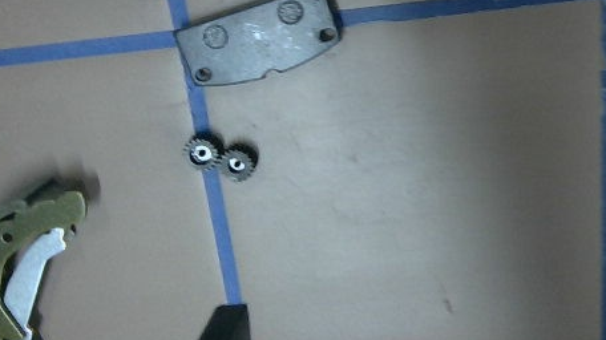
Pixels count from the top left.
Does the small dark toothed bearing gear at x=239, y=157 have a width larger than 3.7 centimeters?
Nope

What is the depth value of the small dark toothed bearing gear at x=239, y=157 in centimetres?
Estimated at 36.6 centimeters.

